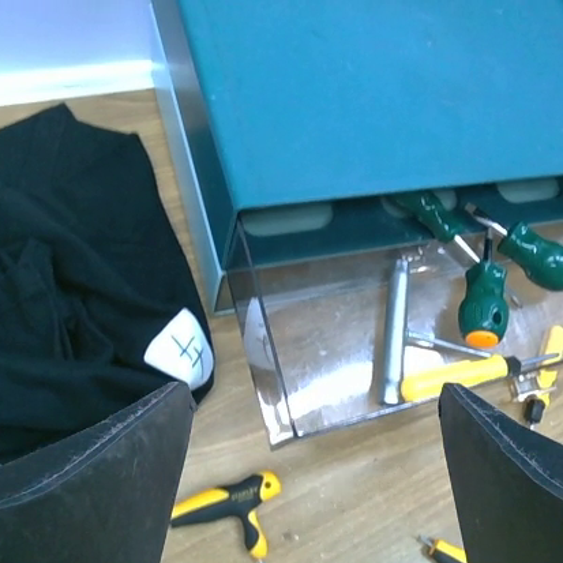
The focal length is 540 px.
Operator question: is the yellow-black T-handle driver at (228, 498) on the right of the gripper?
no
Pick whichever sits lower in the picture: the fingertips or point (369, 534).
In the picture, point (369, 534) appears lower than the fingertips.
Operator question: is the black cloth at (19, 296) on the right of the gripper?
no
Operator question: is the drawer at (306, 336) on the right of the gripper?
no
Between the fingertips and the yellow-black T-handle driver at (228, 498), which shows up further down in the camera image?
The yellow-black T-handle driver at (228, 498) is further down in the camera image.
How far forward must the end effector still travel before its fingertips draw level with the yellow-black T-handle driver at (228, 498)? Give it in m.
0.063 m along the approach axis.
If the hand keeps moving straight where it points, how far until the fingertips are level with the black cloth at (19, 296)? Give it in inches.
5.7 in more.
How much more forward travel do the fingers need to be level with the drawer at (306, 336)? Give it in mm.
Roughly 146 mm ahead of the tips.
